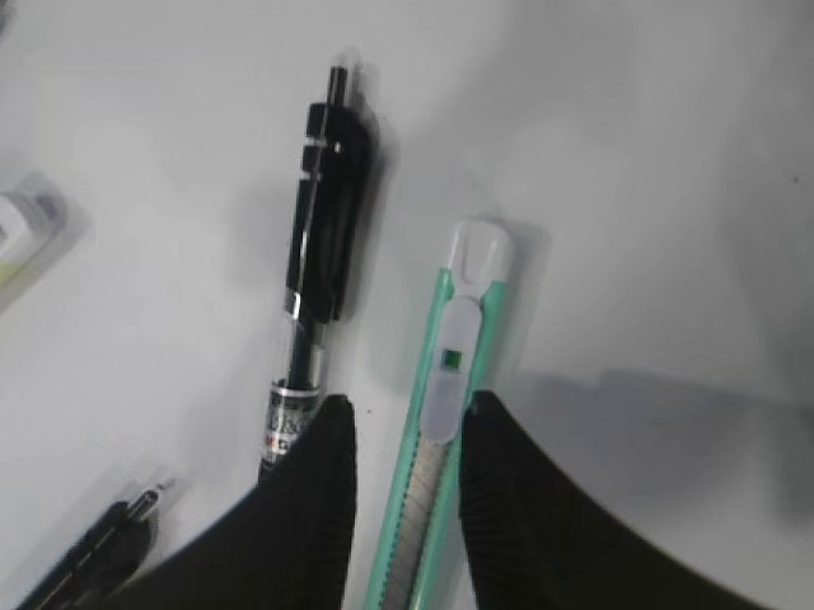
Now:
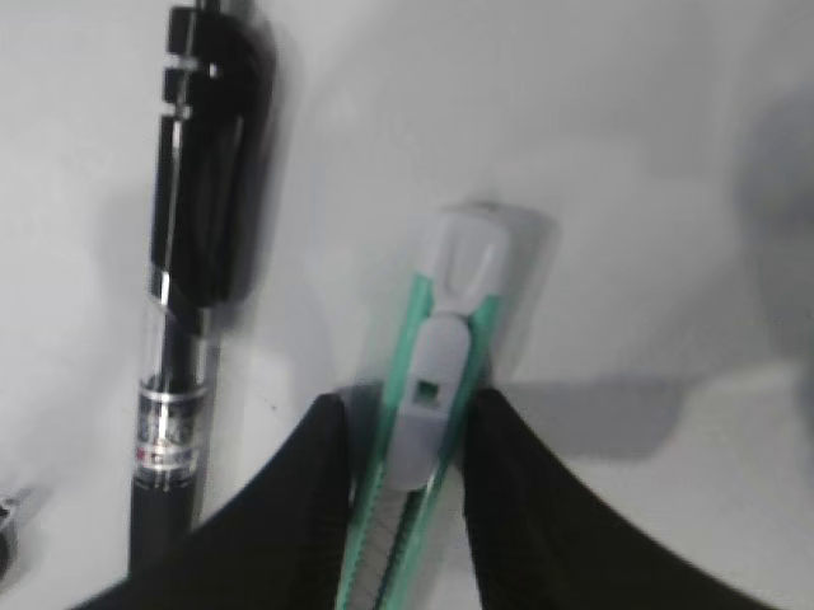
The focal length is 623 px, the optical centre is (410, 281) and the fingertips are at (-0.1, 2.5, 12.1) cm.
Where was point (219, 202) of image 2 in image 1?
[337, 243]
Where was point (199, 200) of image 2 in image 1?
[323, 241]
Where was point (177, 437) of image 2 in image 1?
[298, 427]
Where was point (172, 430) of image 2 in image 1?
[295, 420]
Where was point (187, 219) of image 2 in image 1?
[315, 254]
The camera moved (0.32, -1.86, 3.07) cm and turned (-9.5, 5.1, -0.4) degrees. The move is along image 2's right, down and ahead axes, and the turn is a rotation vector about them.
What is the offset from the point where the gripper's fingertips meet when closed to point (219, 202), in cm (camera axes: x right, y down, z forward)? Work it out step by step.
In image 1: (337, 243)
Lens distortion: small
Corrected for the turn = (337, 243) rotated by (9.5, -5.1, 0.4) degrees = (278, 135)
Shift in y = 135 - 202 = -67 px
Pixels from centre = 135 - 281 = -146 px
Depth = (focal length × move down - pixels from centre × move ahead) / shift = (623 × (-1.86) - (-146) × 3.07) / (-67) = (-1158.78 - (-448.22)) / (-67) = -710.56 / (-67) = 10.6 cm
Right of the camera = (x - centre x) × depth / focal length = (219 - 410) × 10.6 / 623 = -3.2 cm
Down from the camera = (y - centre y) × depth / focal length = (202 - 281) × 10.6 / 623 = -1.3 cm
From the fingertips = (right, down, depth) - fingertips = (-3.2, -1.3, 10.6) - (-0.1, 2.5, 12.1) = (-3.1, -3.8, -1.5) cm
If I closed now, would that point be between the fingertips? no
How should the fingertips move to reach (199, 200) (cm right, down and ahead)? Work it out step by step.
In image 1: (323, 241)
Lens distortion: small
Corrected for the turn = (323, 241) rotated by (9.5, -5.1, 0.4) degrees = (263, 133)
Shift in y = 133 - 200 = -67 px
Pixels from centre = 133 - 281 = -148 px
Depth = (focal length × move down - pixels from centre × move ahead) / shift = (623 × (-1.86) - (-148) × 3.07) / (-67) = (-1158.78 - (-454.36)) / (-67) = -704.42 / (-67) = 10.5 cm
Right of the camera = (x - centre x) × depth / focal length = (199 - 410) × 10.5 / 623 = -3.6 cm
Down from the camera = (y - centre y) × depth / focal length = (200 - 281) × 10.5 / 623 = -1.4 cm
From the fingertips = (right, down, depth) - fingertips = (-3.6, -1.4, 10.5) - (-0.1, 2.5, 12.1) = (-3.5, -3.9, -1.6) cm
If I closed now, would that point be between the fingertips? no
